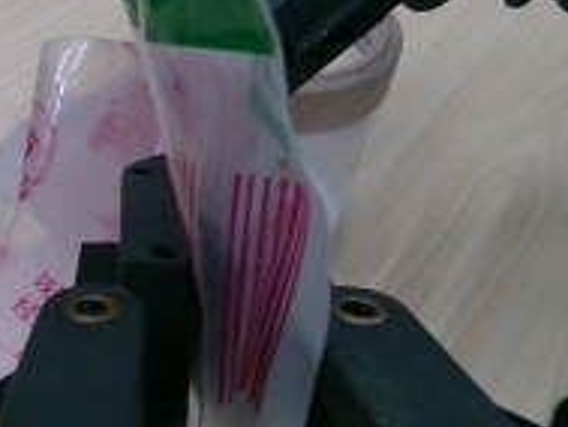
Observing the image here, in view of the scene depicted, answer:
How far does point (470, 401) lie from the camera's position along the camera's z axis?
0.066 meters

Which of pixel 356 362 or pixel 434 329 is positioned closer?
pixel 356 362

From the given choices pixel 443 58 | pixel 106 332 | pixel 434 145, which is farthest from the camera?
pixel 443 58

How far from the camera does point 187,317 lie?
0.272ft

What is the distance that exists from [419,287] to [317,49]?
0.168m

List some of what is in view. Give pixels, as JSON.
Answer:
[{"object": "clear glass jar", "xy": [356, 79]}]

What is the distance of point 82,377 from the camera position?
6.2cm

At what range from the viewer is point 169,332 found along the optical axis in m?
0.081

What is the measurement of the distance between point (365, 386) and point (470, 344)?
7.93 inches

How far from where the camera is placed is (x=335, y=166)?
0.224 meters

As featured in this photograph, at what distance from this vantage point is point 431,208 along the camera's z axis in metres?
0.302

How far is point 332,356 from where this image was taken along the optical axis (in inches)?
2.85

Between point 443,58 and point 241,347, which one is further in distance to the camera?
point 443,58

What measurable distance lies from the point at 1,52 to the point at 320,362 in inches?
12.38

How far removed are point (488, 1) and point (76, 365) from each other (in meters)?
0.432

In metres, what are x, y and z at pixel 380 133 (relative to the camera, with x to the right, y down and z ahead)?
(0.044, -0.039, 0.332)

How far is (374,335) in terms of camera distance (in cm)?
7.6

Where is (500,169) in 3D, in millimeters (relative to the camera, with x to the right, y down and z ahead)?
(98, -20, 330)
